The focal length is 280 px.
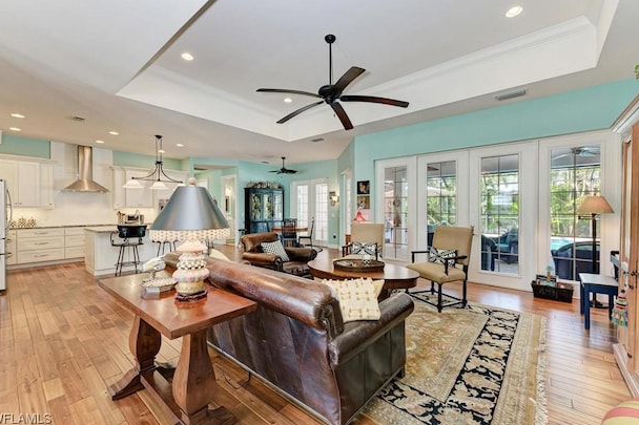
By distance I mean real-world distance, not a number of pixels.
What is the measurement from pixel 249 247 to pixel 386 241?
294cm

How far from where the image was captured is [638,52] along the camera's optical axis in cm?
290

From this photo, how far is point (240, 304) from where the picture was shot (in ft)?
5.40

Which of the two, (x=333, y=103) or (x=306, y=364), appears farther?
(x=333, y=103)

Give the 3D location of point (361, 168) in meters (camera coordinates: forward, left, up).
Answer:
(6.02, -0.90, 0.96)

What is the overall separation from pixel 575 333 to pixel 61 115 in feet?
25.8

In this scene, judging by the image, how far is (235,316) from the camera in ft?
5.13

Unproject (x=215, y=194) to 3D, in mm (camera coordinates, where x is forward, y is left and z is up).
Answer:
(9924, 3728, 653)

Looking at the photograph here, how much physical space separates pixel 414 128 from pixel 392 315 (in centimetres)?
425

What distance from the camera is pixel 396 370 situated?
2.13 meters

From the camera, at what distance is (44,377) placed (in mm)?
2183

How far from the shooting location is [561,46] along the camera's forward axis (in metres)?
3.28

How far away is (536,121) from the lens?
13.4 ft

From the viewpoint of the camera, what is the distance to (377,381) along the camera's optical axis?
6.26ft

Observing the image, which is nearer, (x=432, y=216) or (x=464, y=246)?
(x=464, y=246)

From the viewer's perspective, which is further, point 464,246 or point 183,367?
point 464,246

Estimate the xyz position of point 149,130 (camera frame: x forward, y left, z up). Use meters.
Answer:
(5.42, 3.36, 1.63)

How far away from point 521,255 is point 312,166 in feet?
21.6

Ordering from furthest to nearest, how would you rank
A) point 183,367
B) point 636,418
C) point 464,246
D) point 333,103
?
point 464,246 > point 333,103 > point 183,367 > point 636,418

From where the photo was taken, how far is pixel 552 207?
4.14 meters

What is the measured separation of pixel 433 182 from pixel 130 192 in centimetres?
770

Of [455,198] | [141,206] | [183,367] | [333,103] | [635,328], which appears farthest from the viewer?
[141,206]

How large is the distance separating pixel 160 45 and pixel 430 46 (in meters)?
3.09
